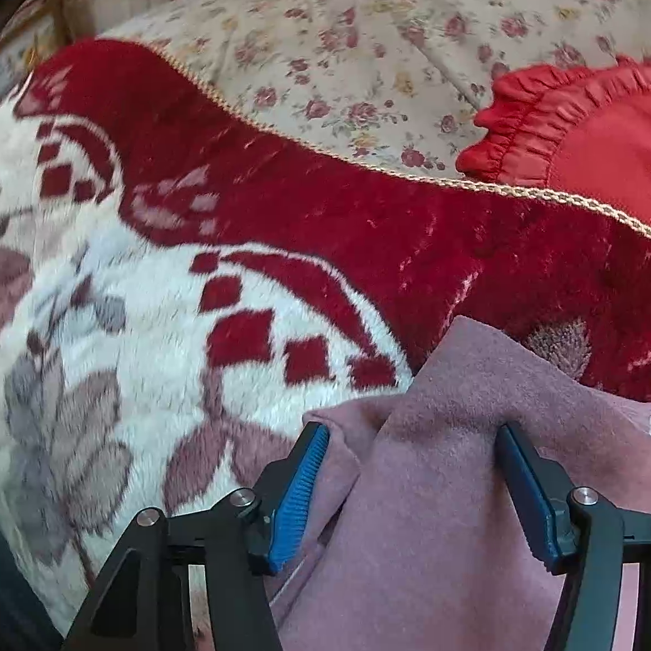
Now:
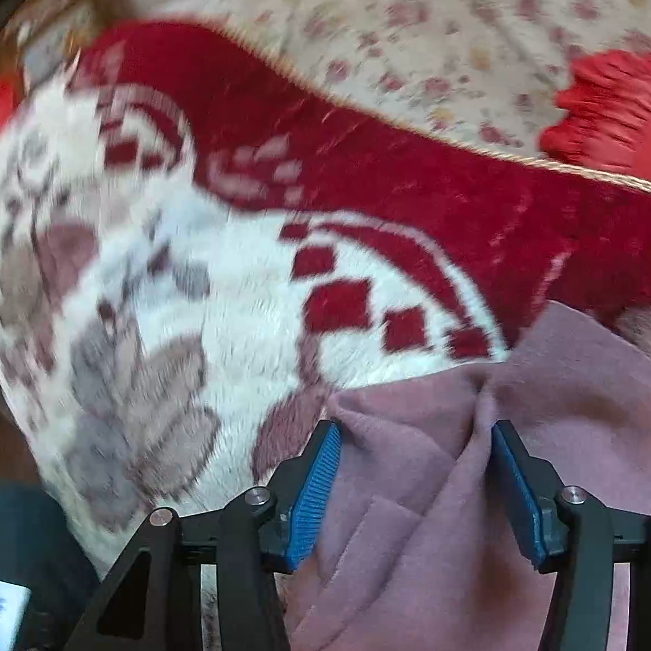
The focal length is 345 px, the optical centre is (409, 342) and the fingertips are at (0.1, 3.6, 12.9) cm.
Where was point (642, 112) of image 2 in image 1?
[562, 123]
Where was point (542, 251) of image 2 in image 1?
[450, 273]
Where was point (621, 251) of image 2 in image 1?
[534, 267]
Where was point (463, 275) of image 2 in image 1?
[368, 301]
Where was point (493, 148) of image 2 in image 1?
[411, 171]
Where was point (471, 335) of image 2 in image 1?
[374, 363]
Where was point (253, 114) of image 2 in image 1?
[178, 143]
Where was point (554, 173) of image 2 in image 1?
[468, 191]
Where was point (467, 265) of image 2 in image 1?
[372, 291]
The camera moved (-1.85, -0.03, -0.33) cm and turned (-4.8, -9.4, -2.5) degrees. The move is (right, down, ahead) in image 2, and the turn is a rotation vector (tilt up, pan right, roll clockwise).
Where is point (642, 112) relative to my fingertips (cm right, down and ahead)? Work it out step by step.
In image 1: (562, 123)
Lens distortion: too large to triangulate
Depth ≈ 13.8 cm
Right of the camera ≈ 14.3 cm
Down from the camera ≈ -14.1 cm
From the fingertips = (right, down, depth) - fingertips = (14.3, -14.1, 13.8) - (0.1, 3.6, 12.9) = (14.2, -17.7, 0.9) cm
Is that point where the fingertips would close? no
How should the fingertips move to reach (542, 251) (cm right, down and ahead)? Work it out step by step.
In image 1: (450, 273)
Lens distortion: too large to triangulate
Depth ≈ 16.2 cm
Right of the camera ≈ 6.8 cm
Down from the camera ≈ -4.6 cm
From the fingertips = (right, down, depth) - fingertips = (6.8, -4.6, 16.2) - (0.1, 3.6, 12.9) = (6.7, -8.2, 3.3) cm
Is that point where the fingertips would close? no
